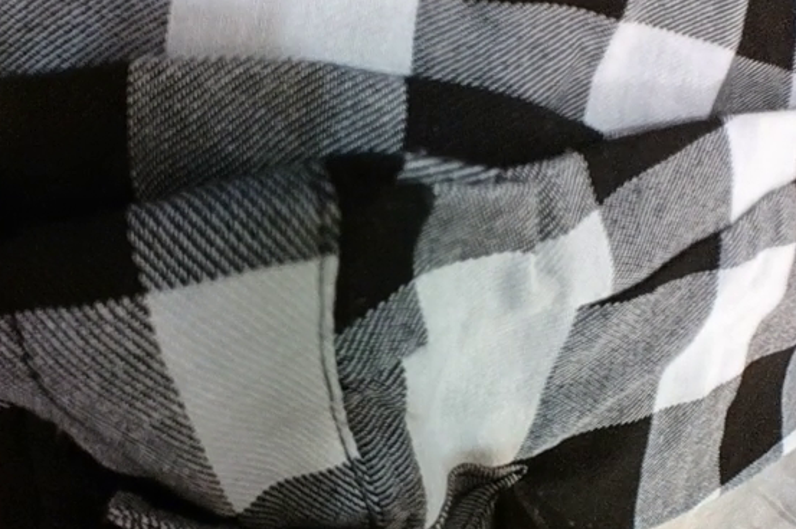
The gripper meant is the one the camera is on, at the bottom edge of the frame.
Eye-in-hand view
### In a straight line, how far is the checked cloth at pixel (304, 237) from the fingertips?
6.7 cm

